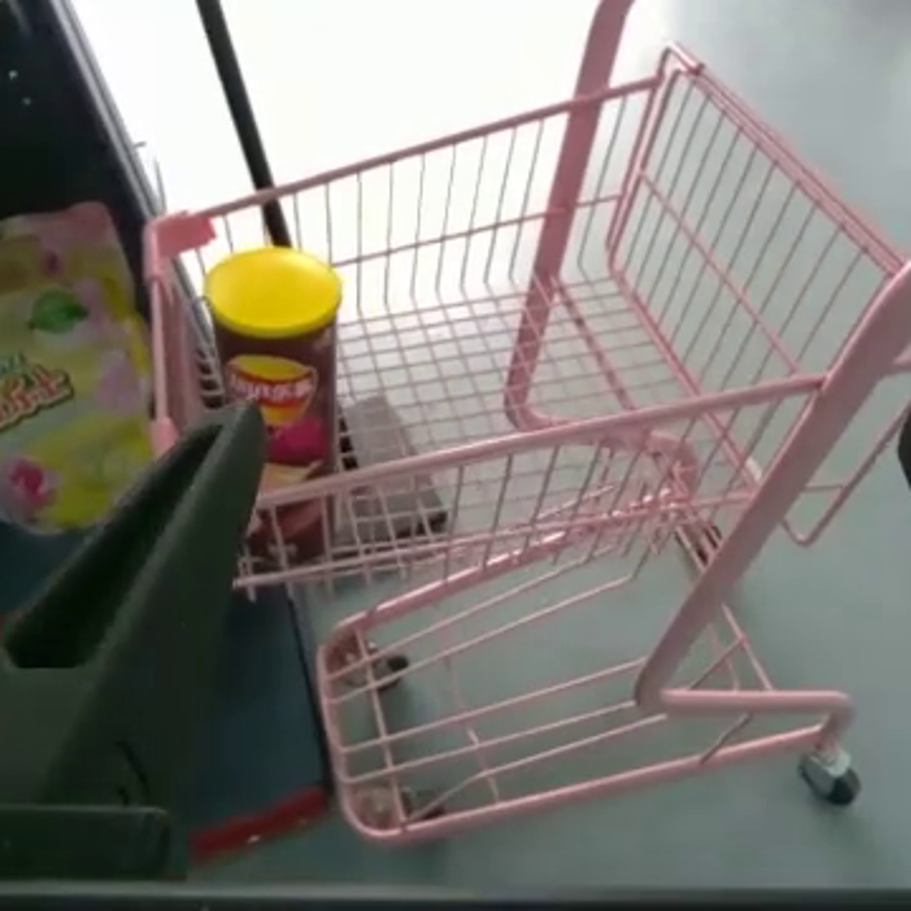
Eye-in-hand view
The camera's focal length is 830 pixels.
<question>Not the length, the width: how wide is the yellow lid located at (269, 287)? (in cm) A rough figure will do.</question>
<answer>7 centimeters</answer>
<question>depth of the yellow lid located at (269, 287)
(in cm) A rough figure will do.</question>
<answer>42 centimeters</answer>
